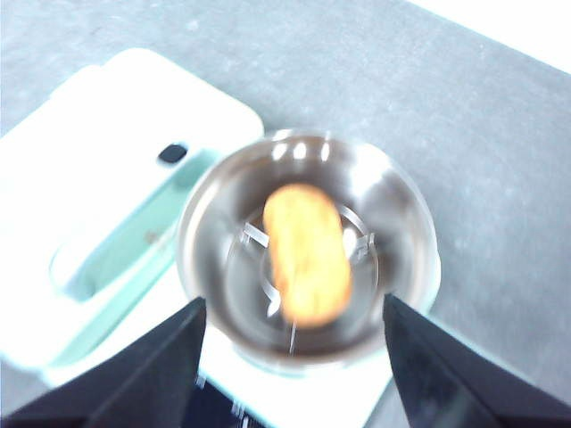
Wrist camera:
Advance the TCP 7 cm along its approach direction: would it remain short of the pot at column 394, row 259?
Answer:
Yes
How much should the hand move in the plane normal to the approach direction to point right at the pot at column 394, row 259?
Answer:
Right by 6.8 cm / down by 5.4 cm
